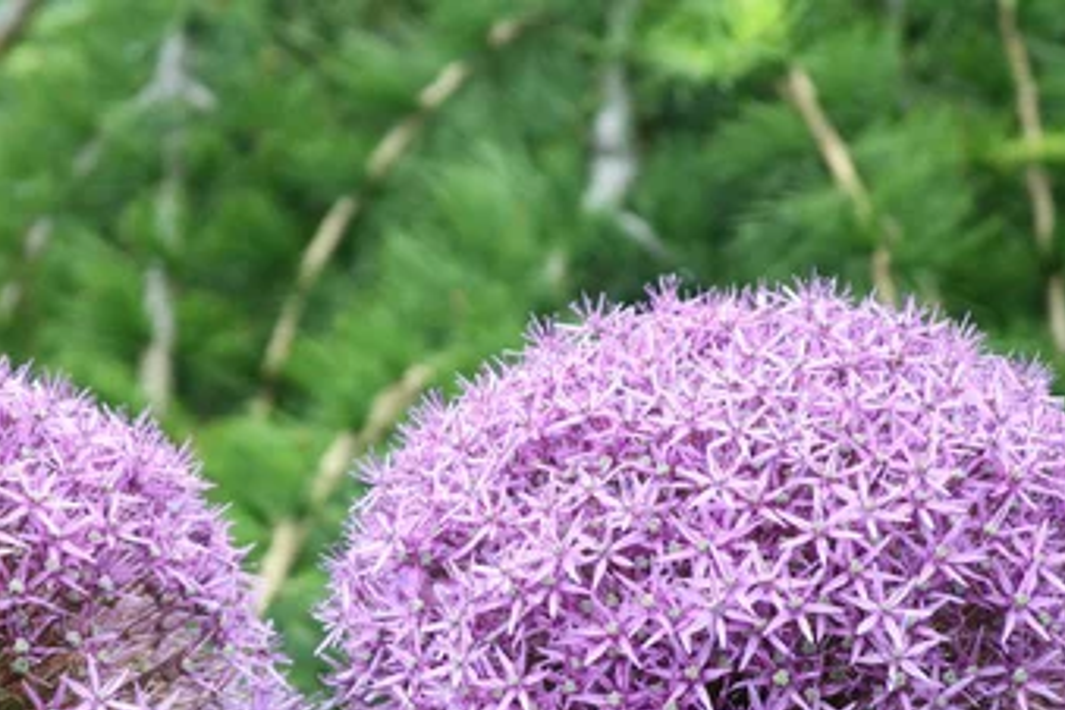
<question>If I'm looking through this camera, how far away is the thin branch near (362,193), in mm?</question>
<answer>748</answer>
